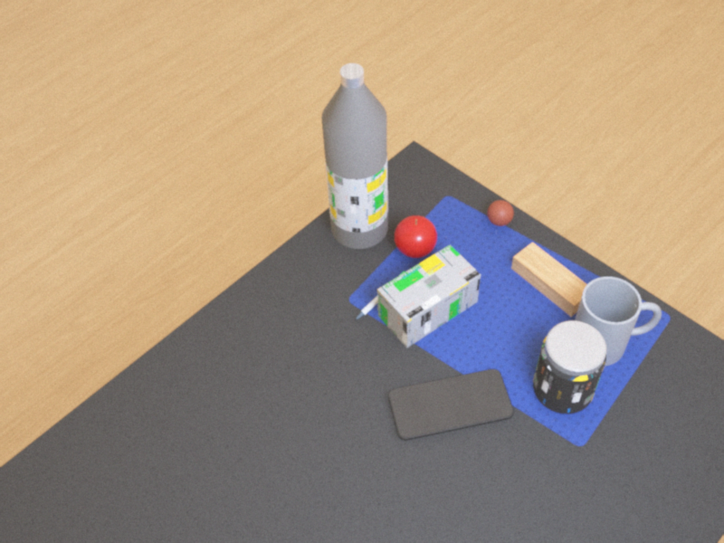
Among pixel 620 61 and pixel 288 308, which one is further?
pixel 620 61

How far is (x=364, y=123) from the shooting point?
1.16 metres

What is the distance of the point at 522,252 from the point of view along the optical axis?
1.30 m

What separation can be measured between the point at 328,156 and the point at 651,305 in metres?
0.47

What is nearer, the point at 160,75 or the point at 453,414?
the point at 453,414

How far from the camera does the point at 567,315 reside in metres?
1.27

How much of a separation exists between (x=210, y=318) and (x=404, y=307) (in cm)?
29.0

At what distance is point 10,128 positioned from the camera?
107.13 inches

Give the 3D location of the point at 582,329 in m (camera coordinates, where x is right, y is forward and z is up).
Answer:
(0.278, 1.121, -0.074)

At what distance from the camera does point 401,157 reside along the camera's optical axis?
146.6 centimetres

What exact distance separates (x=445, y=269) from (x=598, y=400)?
27.1cm

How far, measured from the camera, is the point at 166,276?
2365mm

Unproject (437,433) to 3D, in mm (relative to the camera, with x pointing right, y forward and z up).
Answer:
(99, 1161, -211)

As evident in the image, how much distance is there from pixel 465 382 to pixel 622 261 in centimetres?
128.4

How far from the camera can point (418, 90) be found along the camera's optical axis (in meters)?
2.77

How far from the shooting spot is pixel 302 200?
251.2 centimetres

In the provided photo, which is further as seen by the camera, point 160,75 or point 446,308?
point 160,75
